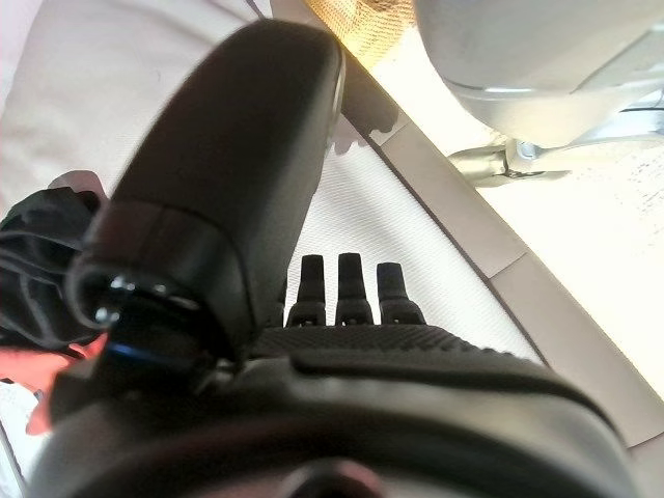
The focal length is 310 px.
### How far off is the surface at x=161, y=34 from the black garment located at x=37, y=260?
A. 15.0cm B. 30.8cm
B

### Find the depth of the black garment located at x=37, y=260.
A. 32.6cm B. 15.1cm
A

### What depth does the camera see the surface at x=26, y=34 at?
A. 81.5cm B. 137.9cm C. 28.5cm D. 48.2cm
D

### Depth of the surface at x=34, y=164 from the viewer?
A. 46.3cm B. 71.5cm
A

### For this image, is the camera closer to the surface at x=161, y=34 or not, when compared with the surface at x=369, y=114?
A. Yes B. No
A

### How far does the camera sit from the surface at x=363, y=90?
A. 47.6cm B. 25.1cm
A

### does the surface at x=127, y=94 exceed 24cm in distance from the camera
A. Yes B. No
A

### What's the z-distance of the surface at x=159, y=34 from the camera?
A. 19.5cm B. 39.8cm
B

